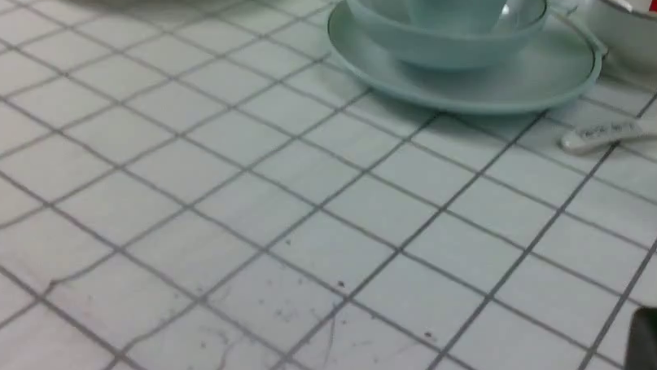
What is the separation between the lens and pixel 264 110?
432mm

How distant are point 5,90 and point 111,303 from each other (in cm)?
18.6

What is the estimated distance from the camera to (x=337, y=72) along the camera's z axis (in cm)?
47.1

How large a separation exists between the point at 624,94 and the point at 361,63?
17.3cm

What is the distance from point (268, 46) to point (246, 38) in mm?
19

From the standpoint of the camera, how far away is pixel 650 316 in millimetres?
101

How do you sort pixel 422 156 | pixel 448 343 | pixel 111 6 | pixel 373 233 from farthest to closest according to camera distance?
pixel 111 6 → pixel 422 156 → pixel 373 233 → pixel 448 343

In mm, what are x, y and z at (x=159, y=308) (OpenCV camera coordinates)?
(-67, 50, 308)

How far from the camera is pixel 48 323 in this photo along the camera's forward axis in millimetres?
301

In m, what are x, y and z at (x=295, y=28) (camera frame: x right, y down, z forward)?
(-0.023, -0.109, 0.519)

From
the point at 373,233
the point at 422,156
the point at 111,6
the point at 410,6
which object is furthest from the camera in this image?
the point at 111,6

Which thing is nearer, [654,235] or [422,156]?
[654,235]

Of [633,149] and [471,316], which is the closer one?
[471,316]

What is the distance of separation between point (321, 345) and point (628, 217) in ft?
0.580

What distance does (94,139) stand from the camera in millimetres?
402

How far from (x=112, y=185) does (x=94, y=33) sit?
16.7cm

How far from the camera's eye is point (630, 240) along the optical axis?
0.351 m

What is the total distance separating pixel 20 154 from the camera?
15.32 inches

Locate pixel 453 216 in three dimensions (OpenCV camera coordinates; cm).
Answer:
(6.1, 1.6, 36.1)

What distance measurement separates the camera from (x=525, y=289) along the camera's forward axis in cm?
32.1

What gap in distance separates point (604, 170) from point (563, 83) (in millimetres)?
74

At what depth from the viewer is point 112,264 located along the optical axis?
32.8 centimetres
